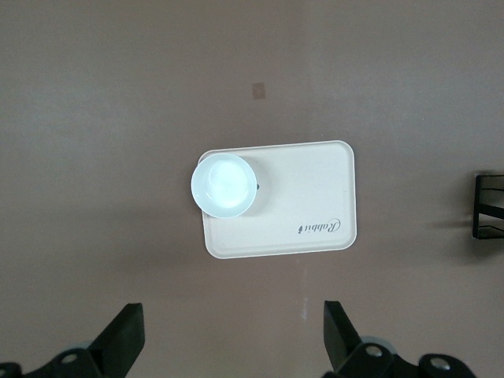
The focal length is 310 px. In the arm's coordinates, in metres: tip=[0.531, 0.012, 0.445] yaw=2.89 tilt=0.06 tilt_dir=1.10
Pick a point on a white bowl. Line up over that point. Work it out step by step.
White bowl: pixel (223, 181)
Spot straight below the gripper: (251, 193)
Error right in the picture ≈ -0.055 m
Error up in the picture ≈ 0.021 m
Picture right, in the arm's axes = (cos(yaw), sin(yaw)) = (cos(2.89), sin(2.89)) = (-0.969, 0.249)
Picture up, in the arm's axes = (-sin(yaw), cos(yaw)) = (-0.249, -0.969)
Move = error right × picture right + error up × picture up = -0.055 × (-0.969, 0.249) + 0.021 × (-0.249, -0.969) = (0.048, -0.034) m
Goal = tip + move = (0.531, 0.012) + (0.048, -0.034) = (0.579, -0.022) m
Length of the move = √(0.048² + (-0.034)²) = 0.059 m
Already lined up (within 0.02 m)? 0.059 ≥ 0.02, so no
